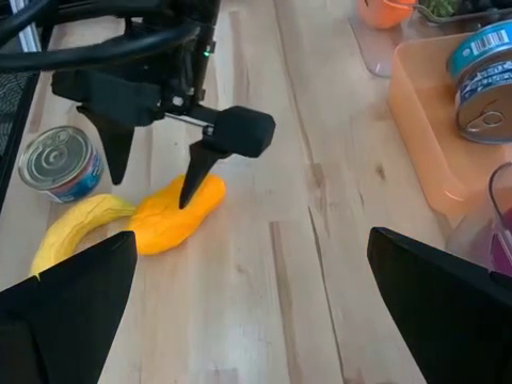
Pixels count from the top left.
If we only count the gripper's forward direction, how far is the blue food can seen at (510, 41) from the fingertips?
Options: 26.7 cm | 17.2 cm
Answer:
26.7 cm
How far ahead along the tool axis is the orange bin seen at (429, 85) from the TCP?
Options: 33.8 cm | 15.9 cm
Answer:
33.8 cm
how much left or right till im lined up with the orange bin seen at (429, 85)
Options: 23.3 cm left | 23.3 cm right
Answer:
23.3 cm right
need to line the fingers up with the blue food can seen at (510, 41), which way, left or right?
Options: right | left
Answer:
right
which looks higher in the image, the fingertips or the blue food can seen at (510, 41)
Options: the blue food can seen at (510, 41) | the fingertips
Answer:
the blue food can seen at (510, 41)
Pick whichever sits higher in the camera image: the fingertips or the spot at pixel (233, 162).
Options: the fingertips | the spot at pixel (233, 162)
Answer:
the spot at pixel (233, 162)
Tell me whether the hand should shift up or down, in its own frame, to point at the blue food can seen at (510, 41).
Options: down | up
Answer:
up
